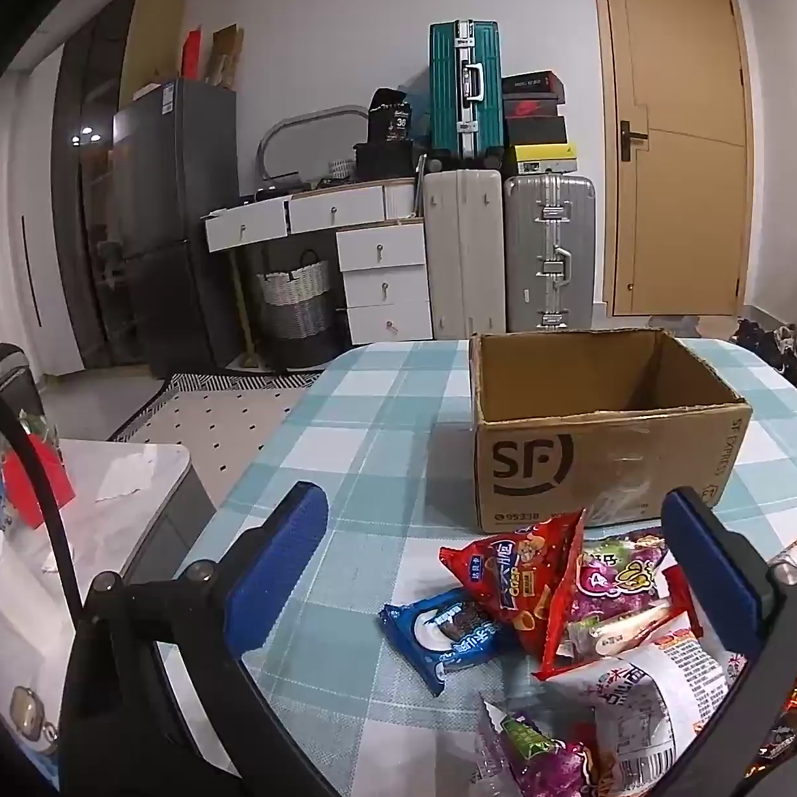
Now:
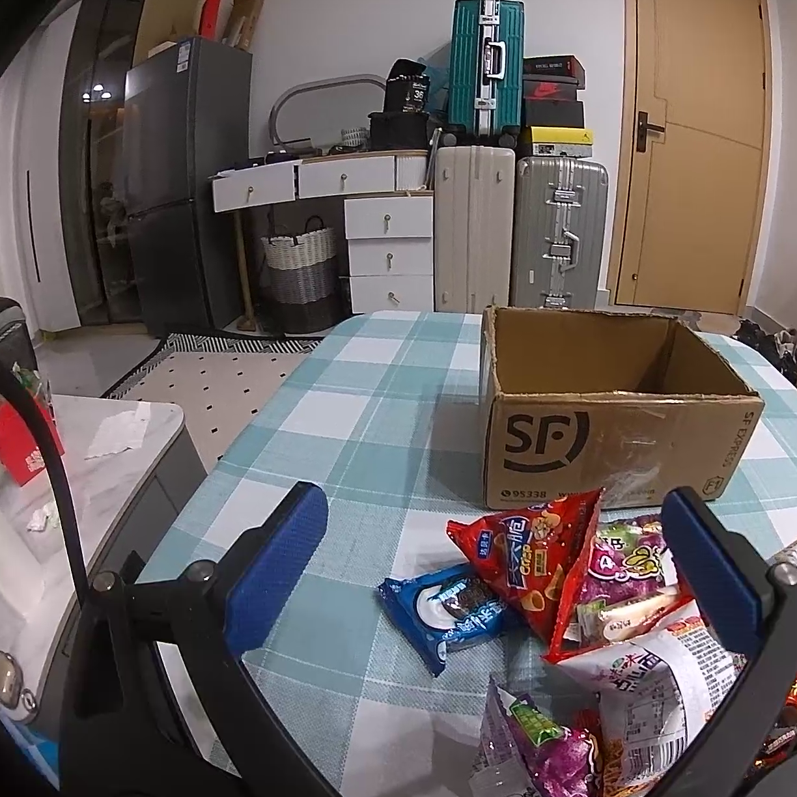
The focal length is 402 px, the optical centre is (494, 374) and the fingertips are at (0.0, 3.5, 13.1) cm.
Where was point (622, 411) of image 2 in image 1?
[605, 430]
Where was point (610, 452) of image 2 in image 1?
[598, 470]
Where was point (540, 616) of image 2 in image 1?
[531, 635]
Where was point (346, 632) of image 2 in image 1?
[351, 657]
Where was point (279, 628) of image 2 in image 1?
[288, 651]
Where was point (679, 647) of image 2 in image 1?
[665, 660]
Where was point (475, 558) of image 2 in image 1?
[468, 582]
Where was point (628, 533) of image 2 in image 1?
[621, 549]
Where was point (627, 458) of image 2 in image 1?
[616, 474]
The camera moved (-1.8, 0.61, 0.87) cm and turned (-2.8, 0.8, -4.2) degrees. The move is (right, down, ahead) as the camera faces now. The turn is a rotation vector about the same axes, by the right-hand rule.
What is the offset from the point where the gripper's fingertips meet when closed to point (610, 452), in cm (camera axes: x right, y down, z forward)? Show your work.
Same point in image 1: (598, 470)
Lens distortion: small
Without the rotation = (598, 470) rotated by (2.8, -0.8, 4.2) degrees = (584, 456)
Shift in x = 584 - 610 = -26 px
Pixels from centre = 584 - 494 = 90 px
Depth = (focal length · move right - pixels from centre · move ahead) / shift = (402 · (-1.8) - 90 · 0.87) / (-26) = (-723.6 - 78.3) / (-26) = -801.9 / (-26) = 30.8 cm
Right of the camera ≈ 9.2 cm
Down from the camera ≈ 6.2 cm
From the fingertips = (right, down, depth) - fingertips = (9.2, 6.2, 30.8) - (0.0, 3.5, 13.1) = (9.2, 2.7, 17.7) cm
Would the fingertips close on that exact spot? no
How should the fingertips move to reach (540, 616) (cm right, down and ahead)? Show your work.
Same point in image 1: (531, 635)
Lens distortion: too large to triangulate
Depth ≈ 19.8 cm
Right of the camera ≈ 2.6 cm
Down from the camera ≈ 13.8 cm
From the fingertips = (right, down, depth) - fingertips = (2.6, 13.8, 19.8) - (0.0, 3.5, 13.1) = (2.6, 10.3, 6.7) cm
Would the fingertips close on that exact spot? no
